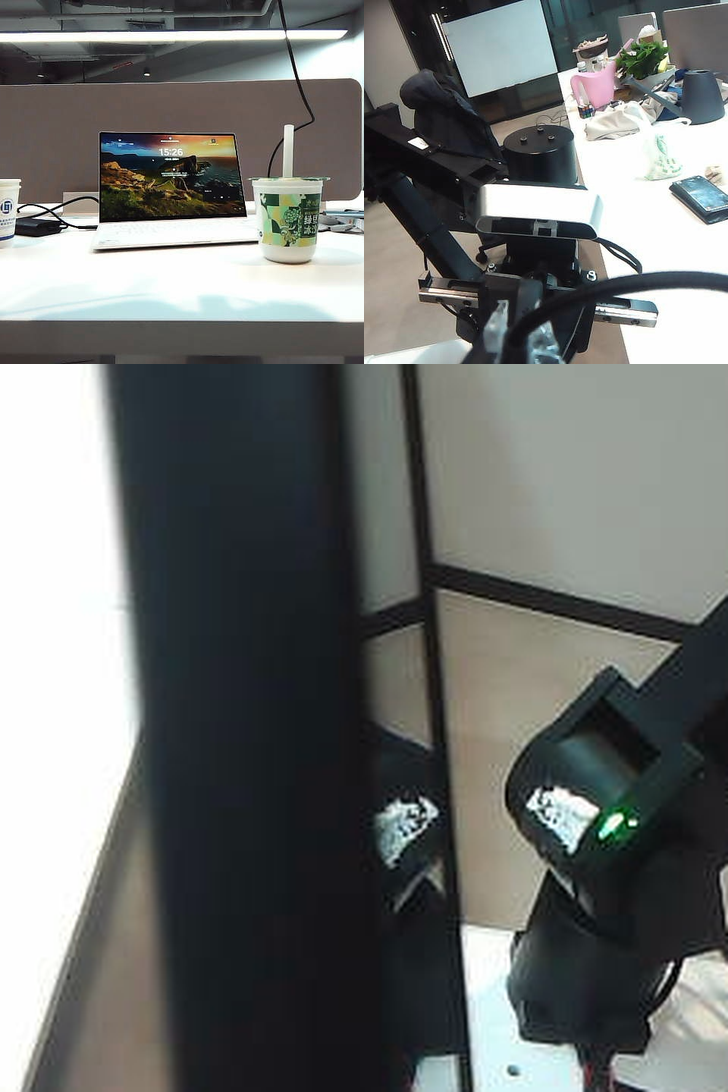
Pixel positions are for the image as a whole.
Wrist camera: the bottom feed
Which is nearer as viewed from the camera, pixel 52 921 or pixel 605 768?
pixel 605 768

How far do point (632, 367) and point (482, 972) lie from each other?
183.3cm

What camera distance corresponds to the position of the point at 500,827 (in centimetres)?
182.4

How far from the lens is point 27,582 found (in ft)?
2.213

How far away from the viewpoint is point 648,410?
2.174 meters

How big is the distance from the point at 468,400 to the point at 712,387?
445mm

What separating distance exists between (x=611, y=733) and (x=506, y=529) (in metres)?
1.949

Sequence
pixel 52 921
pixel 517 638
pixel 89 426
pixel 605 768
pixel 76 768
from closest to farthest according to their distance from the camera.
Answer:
pixel 605 768
pixel 52 921
pixel 76 768
pixel 89 426
pixel 517 638

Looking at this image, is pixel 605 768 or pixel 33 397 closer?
pixel 605 768

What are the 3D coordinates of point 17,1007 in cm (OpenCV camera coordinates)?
(-11.8, 9.6, 44.7)

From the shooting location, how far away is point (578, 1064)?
0.477 metres

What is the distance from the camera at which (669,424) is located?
2188 millimetres

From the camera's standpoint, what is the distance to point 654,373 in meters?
2.132

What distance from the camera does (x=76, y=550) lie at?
28.14 inches

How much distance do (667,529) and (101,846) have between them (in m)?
1.968

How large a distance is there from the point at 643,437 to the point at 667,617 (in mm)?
390

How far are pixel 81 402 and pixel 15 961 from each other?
532 millimetres

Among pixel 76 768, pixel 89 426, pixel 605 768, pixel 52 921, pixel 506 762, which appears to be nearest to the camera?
pixel 605 768

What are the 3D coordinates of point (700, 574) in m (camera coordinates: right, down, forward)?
(0.667, -0.306, 2.364)

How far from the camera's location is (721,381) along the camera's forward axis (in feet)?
6.988

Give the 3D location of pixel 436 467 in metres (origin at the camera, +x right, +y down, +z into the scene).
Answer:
(0.135, -0.489, 2.277)

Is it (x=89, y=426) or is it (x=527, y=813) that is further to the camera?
(x=89, y=426)

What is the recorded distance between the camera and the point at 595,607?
2.420m
